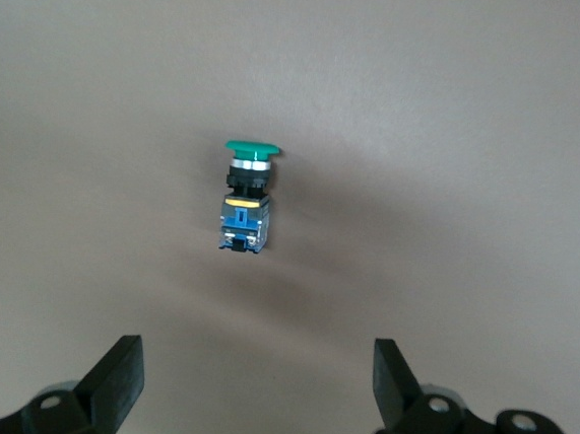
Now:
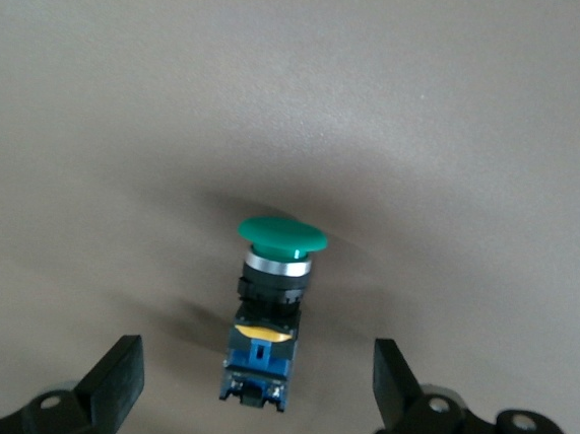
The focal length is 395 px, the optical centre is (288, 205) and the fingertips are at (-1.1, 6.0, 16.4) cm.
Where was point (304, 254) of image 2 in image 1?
[265, 156]
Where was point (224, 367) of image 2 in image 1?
[220, 228]
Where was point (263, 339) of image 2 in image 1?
[241, 206]
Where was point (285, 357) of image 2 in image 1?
[256, 219]
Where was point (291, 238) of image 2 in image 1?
[255, 147]
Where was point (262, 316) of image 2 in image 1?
[241, 195]
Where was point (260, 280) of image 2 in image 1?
[238, 173]
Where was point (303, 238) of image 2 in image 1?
[263, 147]
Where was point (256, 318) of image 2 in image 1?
[237, 195]
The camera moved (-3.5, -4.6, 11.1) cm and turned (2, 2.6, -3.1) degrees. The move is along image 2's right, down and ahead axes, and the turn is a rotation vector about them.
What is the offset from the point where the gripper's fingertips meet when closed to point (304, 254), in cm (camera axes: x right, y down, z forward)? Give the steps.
Same point in image 1: (265, 156)
Lens distortion: small
With the camera's turn undone = (265, 156) rotated by (-2, -2.6, 3.1) degrees = (249, 168)
Parallax in y = 168 - 254 = -86 px
Pixels from centre = 168 - 205 = -37 px
Depth = (focal length × move down - pixels from centre × move ahead) / parallax = (395 × (-4.6) - (-37) × 11.1) / (-86) = (-1817 - (-410.7)) / (-86) = -1406.3 / (-86) = 16.4 cm
Right of the camera = (x - centre x) × depth / focal length = (304 - 288) × 16.4 / 395 = 0.7 cm
Down from the camera = (y - centre y) × depth / focal length = (254 - 205) × 16.4 / 395 = 2.0 cm
Offset = (right, down, depth) - fingertips = (0.7, 2.0, 16.4) - (-1.1, 6.0, 16.4) = (1.8, -4.0, 0.0) cm
Between the fingers? no
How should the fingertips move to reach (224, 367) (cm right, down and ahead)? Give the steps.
Same point in image 1: (220, 228)
Lens distortion: small
With the camera's turn undone = (220, 228) rotated by (-2, -2.6, 3.1) degrees = (200, 238)
Parallax in y = 238 - 367 = -129 px
Pixels from centre = 238 - 205 = 33 px
Depth = (focal length × move down - pixels from centre × move ahead) / parallax = (395 × (-4.6) - 33 × 11.1) / (-129) = (-1817 - 366.3) / (-129) = -2183.3 / (-129) = 16.9 cm
Right of the camera = (x - centre x) × depth / focal length = (224 - 288) × 16.9 / 395 = -2.7 cm
Down from the camera = (y - centre y) × depth / focal length = (367 - 205) × 16.9 / 395 = 6.9 cm
Offset = (right, down, depth) - fingertips = (-2.7, 6.9, 16.9) - (-1.1, 6.0, 16.4) = (-1.6, 0.9, 0.5) cm
Between the fingers? maybe
